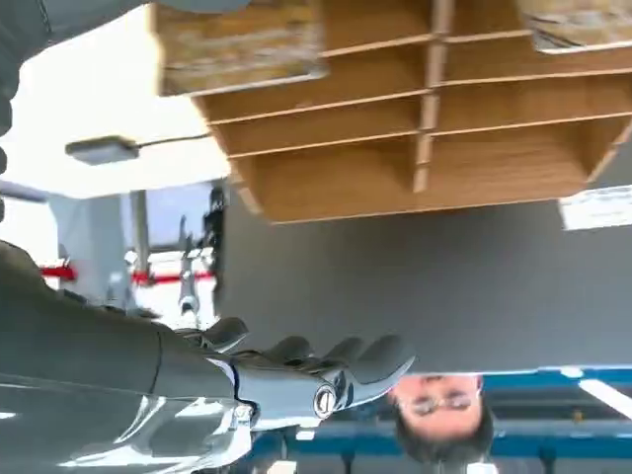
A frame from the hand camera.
**Question:** Estimate how far from the lens the patterned card at (235,45) is.
[1] 68 mm
[2] 32 mm
[3] 145 mm
**Answer:** [3]

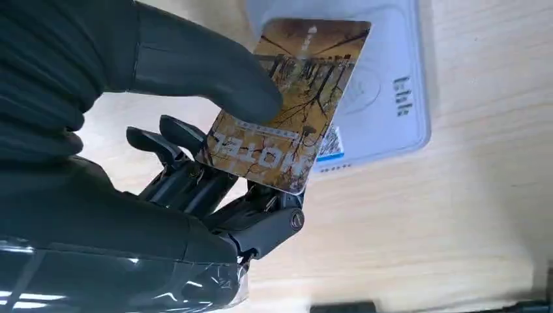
**Question:** Estimate how far from the lens the grey sensor at (398,98) is.
[1] 278 mm
[2] 744 mm
[3] 454 mm
[4] 170 mm
**Answer:** [4]

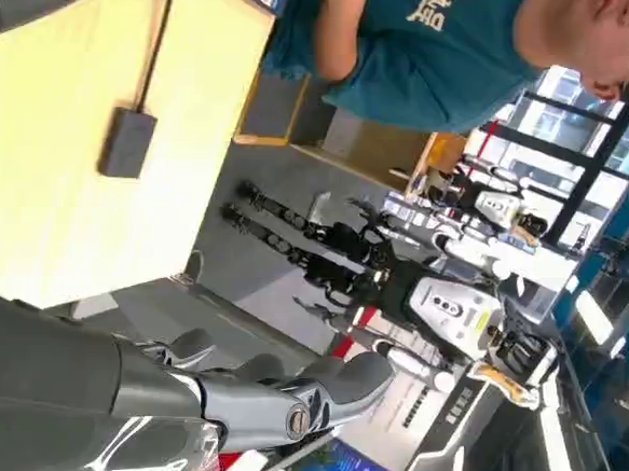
**Question:** Estimate how far from the lens the table at (45,144) is.
[1] 662 mm
[2] 387 mm
[3] 132 mm
[4] 226 mm
**Answer:** [2]

